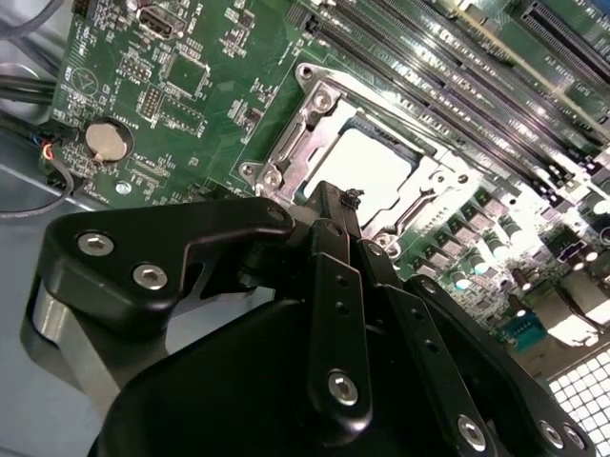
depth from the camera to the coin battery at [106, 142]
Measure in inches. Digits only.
7.2
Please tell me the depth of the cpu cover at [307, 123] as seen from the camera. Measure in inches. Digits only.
6.9
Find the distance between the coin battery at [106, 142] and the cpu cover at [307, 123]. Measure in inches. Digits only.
3.9
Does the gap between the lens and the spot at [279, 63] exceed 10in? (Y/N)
N
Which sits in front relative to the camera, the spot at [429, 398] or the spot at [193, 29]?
spot at [429, 398]
